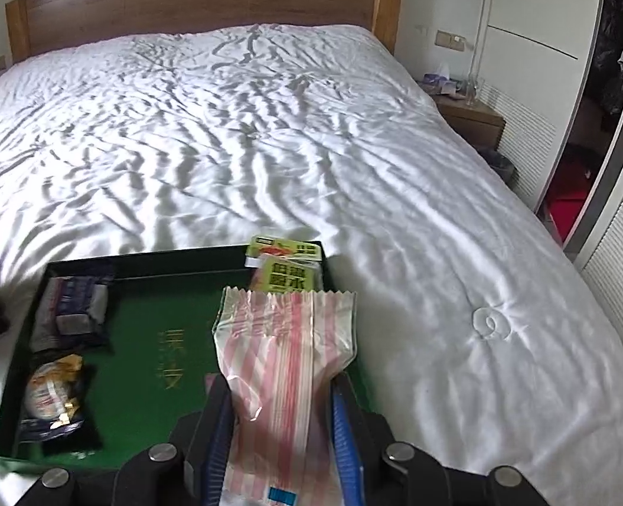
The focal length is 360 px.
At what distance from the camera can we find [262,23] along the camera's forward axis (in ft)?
4.377

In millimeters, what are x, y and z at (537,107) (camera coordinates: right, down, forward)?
(941, -624, 1214)

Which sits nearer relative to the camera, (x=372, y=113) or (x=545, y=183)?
(x=372, y=113)

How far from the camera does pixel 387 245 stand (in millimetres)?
417

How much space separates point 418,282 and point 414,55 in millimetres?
1628

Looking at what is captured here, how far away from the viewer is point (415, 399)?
0.270 metres

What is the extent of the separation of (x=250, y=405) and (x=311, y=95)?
896mm

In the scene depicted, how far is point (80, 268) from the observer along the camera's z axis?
31.8cm

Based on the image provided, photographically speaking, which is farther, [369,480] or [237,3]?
[237,3]

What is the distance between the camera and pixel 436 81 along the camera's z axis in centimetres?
149.7

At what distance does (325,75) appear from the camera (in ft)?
3.491

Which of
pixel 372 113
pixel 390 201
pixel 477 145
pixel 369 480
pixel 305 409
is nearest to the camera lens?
pixel 369 480

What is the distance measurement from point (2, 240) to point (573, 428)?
2.290 feet

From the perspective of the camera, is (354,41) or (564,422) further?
(354,41)

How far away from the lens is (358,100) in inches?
34.49

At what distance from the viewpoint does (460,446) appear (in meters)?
0.238

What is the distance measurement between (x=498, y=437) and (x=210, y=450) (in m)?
0.270

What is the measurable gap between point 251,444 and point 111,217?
0.407 m

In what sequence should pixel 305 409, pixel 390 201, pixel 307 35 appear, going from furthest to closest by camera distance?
pixel 307 35, pixel 390 201, pixel 305 409

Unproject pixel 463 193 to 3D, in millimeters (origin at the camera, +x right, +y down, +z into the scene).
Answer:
(233, -95, 521)

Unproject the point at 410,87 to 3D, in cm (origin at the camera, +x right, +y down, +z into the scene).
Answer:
(34.4, -56.9, 112.2)

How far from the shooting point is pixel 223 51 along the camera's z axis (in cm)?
108.9

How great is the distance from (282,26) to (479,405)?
4.659 ft
